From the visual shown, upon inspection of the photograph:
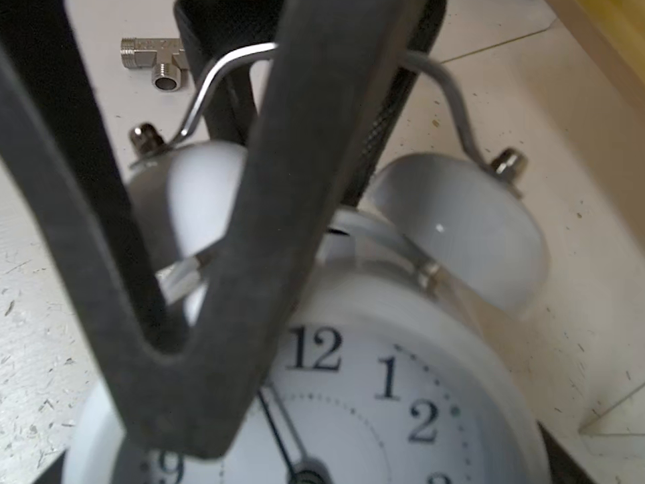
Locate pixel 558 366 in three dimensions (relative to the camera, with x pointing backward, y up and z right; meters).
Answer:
(-0.317, -0.076, 0.157)

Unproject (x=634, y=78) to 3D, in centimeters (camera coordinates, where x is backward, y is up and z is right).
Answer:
(-18.8, 6.4, 12.9)

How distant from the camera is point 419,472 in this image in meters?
0.073

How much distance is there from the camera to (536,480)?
68mm

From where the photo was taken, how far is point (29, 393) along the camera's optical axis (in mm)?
242

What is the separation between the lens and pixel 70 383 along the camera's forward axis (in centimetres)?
24.8

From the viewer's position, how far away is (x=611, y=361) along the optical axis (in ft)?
1.071

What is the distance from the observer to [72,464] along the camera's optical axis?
65 millimetres

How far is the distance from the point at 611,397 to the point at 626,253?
10.7 cm

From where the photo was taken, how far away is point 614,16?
19.7 cm

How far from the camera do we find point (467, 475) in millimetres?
73

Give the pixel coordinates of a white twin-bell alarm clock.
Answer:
[308, 468]
